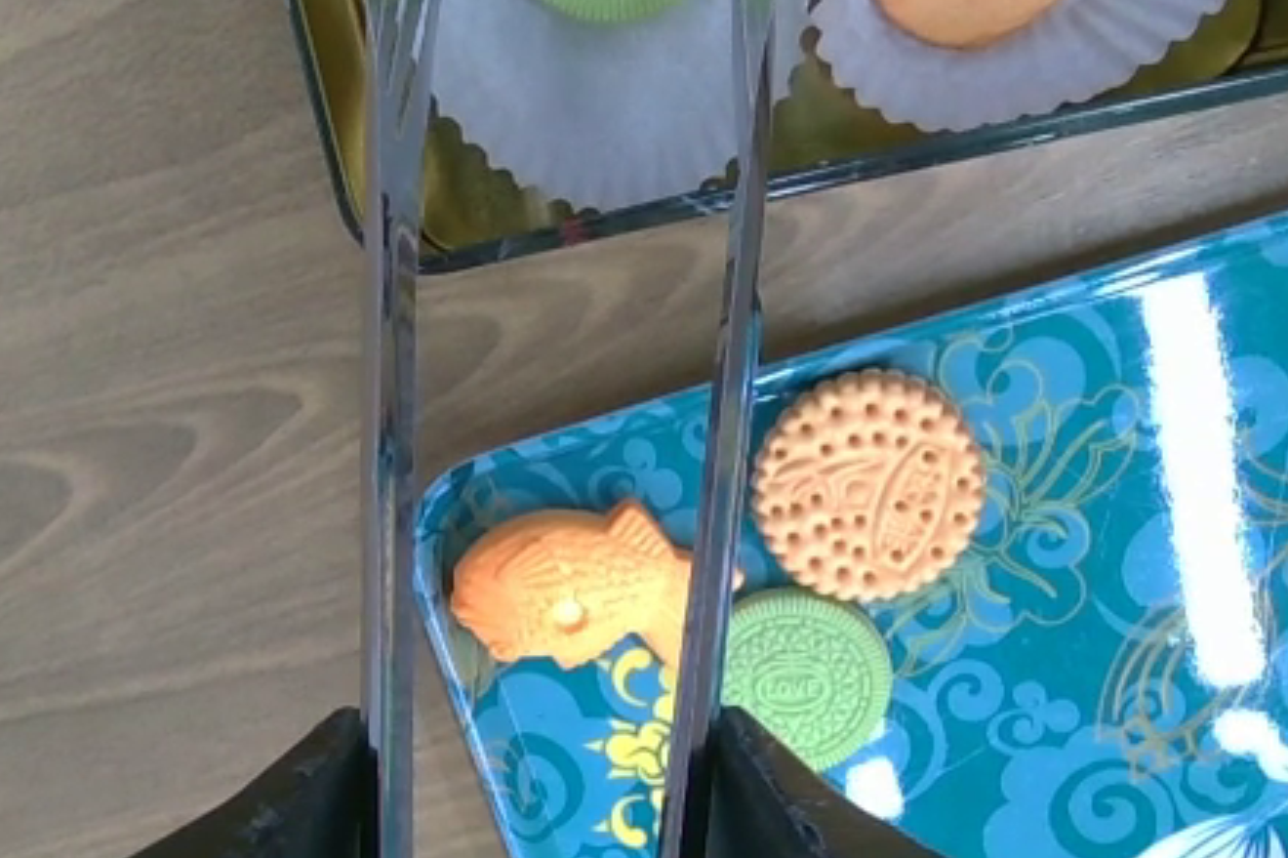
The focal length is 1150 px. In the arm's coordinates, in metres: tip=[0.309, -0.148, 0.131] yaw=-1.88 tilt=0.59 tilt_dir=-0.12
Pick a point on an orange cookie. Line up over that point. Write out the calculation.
Orange cookie: at (870, 467)
Spot straight below the gripper: (601, 544)
Error right in the image: about 0.055 m
Error up in the image: about 0.018 m
Image right, in the arm's axes = (cos(yaw), sin(yaw)) = (cos(-1.88), sin(-1.88)) = (-0.304, -0.953)
Image up, in the arm's axes = (-sin(yaw), cos(yaw)) = (0.953, -0.304)
Move = error right * image right + error up * image up = 0.055 * (-0.304, -0.953) + 0.018 * (0.953, -0.304) = (0.000, -0.058) m
Goal = tip + move = (0.309, -0.148) + (0.000, -0.058) = (0.309, -0.206) m
Distance to move = sqrt(0.000^2 + (-0.058)^2) = 0.058 m
Lined up already (within 0.02 m)? 0.058 >= 0.02, so no
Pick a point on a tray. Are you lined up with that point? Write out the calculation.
Tray: at (1189, 686)
Spot straight below the gripper: (601, 544)
Error right in the image: about 0.131 m
Error up in the image: about -0.034 m
Image right, in the arm's axes = (cos(yaw), sin(yaw)) = (cos(-1.88), sin(-1.88)) = (-0.304, -0.953)
Image up, in the arm's axes = (-sin(yaw), cos(yaw)) = (0.953, -0.304)
Move = error right * image right + error up * image up = 0.131 * (-0.304, -0.953) + (-0.034) * (0.953, -0.304) = (-0.072, -0.115) m
Goal = tip + move = (0.309, -0.148) + (-0.072, -0.115) = (0.237, -0.263) m
Distance to move = sqrt((-0.072)^2 + (-0.115)^2) = 0.136 m
Lined up (within 0.02 m)? 0.136 >= 0.02, so no
